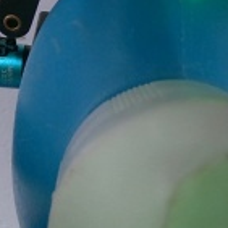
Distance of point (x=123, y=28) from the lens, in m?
approximately 0.060 metres
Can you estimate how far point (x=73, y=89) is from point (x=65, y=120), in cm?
approximately 0.8 centimetres
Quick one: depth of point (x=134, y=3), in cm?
approximately 6.1 centimetres
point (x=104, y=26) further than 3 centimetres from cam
yep
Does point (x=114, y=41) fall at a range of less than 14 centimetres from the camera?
yep
